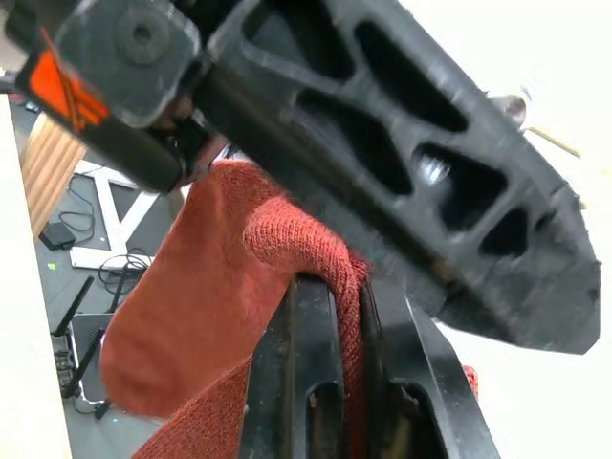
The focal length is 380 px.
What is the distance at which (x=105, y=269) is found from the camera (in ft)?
3.67

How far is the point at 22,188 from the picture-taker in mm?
379

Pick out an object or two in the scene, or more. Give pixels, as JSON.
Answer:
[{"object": "red sock", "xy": [206, 288]}]

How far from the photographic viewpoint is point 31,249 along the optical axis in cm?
33.8

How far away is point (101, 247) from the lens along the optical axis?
1158 mm

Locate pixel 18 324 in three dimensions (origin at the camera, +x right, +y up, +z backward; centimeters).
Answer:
(-22.2, -7.6, -28.5)

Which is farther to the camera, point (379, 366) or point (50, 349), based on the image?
point (50, 349)

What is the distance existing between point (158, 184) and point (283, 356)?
38 millimetres

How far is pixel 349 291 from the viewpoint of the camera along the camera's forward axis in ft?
0.24

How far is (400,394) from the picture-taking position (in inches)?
2.27

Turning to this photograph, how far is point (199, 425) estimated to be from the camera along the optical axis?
86 mm

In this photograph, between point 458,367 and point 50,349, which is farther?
point 50,349

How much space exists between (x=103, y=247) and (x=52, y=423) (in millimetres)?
1026

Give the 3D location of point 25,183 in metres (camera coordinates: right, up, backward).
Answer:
(-0.308, 0.047, -0.404)

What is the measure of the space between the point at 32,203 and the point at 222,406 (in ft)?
1.39

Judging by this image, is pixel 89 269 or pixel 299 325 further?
pixel 89 269

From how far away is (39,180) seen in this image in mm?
413
